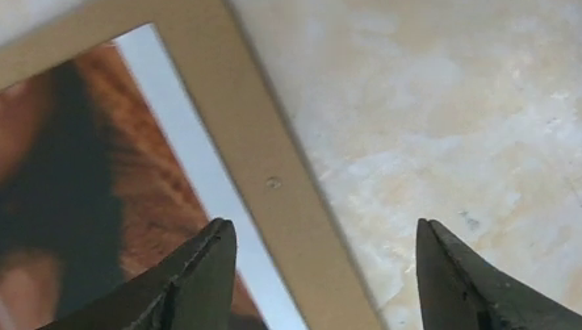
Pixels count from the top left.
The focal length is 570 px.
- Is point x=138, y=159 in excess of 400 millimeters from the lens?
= No.
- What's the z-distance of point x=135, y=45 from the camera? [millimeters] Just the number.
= 211
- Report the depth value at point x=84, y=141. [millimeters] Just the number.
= 233
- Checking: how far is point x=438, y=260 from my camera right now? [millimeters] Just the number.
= 108
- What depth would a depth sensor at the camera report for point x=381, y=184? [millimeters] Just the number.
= 215
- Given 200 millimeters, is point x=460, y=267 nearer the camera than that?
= Yes.
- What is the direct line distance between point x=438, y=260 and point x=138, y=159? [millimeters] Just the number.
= 153
